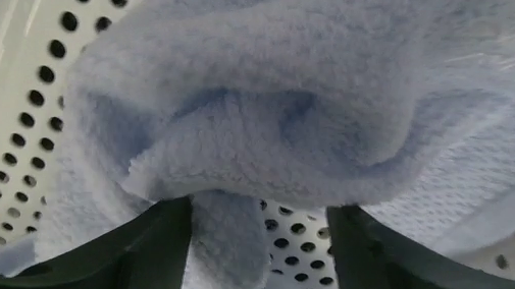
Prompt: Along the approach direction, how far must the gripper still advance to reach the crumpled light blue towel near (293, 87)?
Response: Roughly 0.5in.

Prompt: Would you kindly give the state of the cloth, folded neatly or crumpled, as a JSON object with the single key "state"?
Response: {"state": "crumpled"}

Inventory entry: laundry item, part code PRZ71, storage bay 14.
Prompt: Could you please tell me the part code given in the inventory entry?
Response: The part code is PRZ71.

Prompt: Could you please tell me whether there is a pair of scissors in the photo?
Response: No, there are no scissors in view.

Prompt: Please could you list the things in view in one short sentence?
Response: A light blue fluffy towel, a white surface with round holes, and two dark gripper fingers are in view.

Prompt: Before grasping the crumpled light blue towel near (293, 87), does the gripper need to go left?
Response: No.

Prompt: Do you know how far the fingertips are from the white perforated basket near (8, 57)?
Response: Roughly 4.2in.

